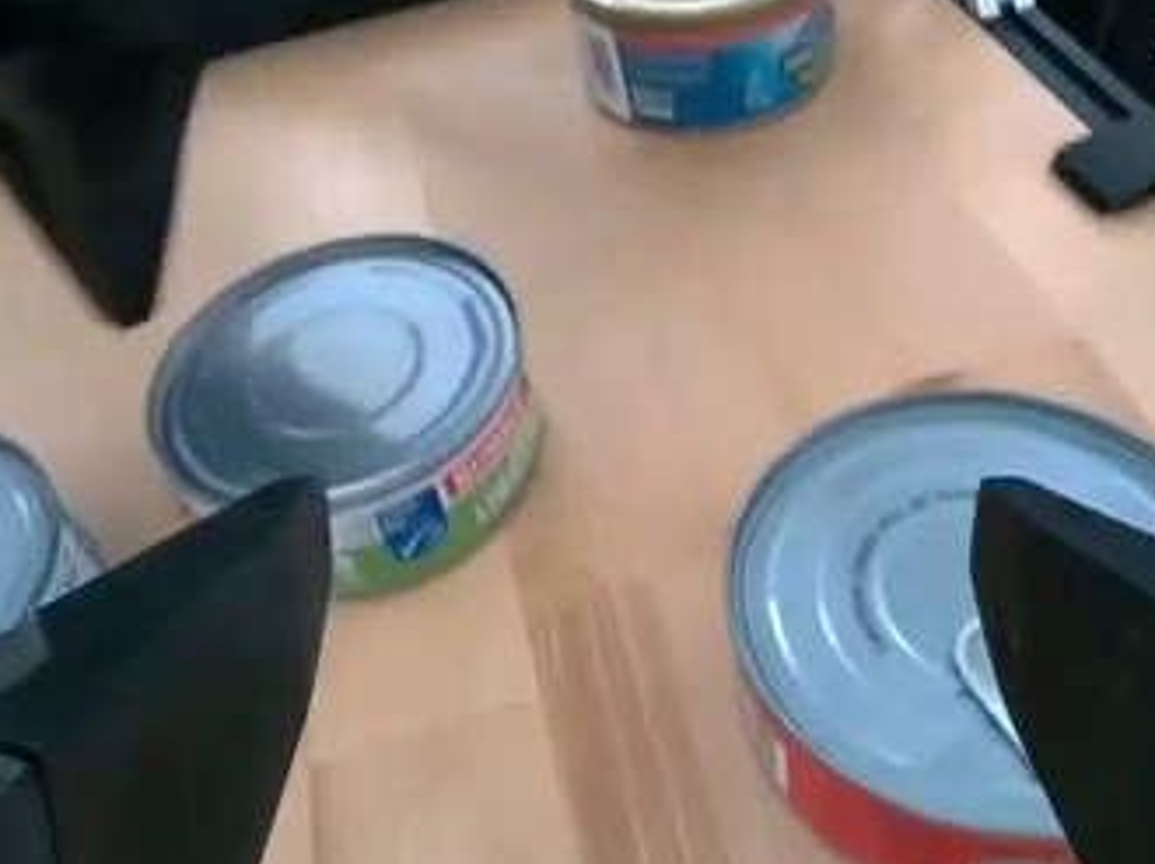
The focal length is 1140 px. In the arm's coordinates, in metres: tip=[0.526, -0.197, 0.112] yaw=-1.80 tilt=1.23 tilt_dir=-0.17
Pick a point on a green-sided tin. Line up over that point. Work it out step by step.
Green-sided tin: at (348, 407)
Where the gripper would land: below the image
Error right in the image ≈ -0.066 m
Error up in the image ≈ 0.111 m
Image right, in the arm's axes = (cos(yaw), sin(yaw)) = (cos(-1.80), sin(-1.80)) = (-0.227, -0.974)
Image up, in the arm's axes = (-sin(yaw), cos(yaw)) = (0.974, -0.227)
Move = error right × image right + error up × image up = -0.066 × (-0.227, -0.974) + 0.111 × (0.974, -0.227) = (0.123, 0.039) m
New position = tip + move = (0.526, -0.197) + (0.123, 0.039) = (0.649, -0.158) m
Distance to move = √(0.123² + 0.039²) = 0.129 m
Lined up before moving (within 0.02 m)? 0.129 ≥ 0.02, so no
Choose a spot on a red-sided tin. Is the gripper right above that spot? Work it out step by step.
Red-sided tin: at (950, 634)
Where the gripper would land: below the image
Error right in the image ≈ 0.044 m
Error up in the image ≈ 0.040 m
Image right, in the arm's axes = (cos(yaw), sin(yaw)) = (cos(-1.80), sin(-1.80)) = (-0.227, -0.974)
Image up, in the arm's axes = (-sin(yaw), cos(yaw)) = (0.974, -0.227)
Move = error right × image right + error up × image up = 0.044 × (-0.227, -0.974) + 0.040 × (0.974, -0.227) = (0.029, -0.052) m
New position = tip + move = (0.526, -0.197) + (0.029, -0.052) = (0.555, -0.249) m
Distance to move = √(0.029² + (-0.052)²) = 0.060 m
Lined up (within 0.02 m)? 0.060 ≥ 0.02, so no
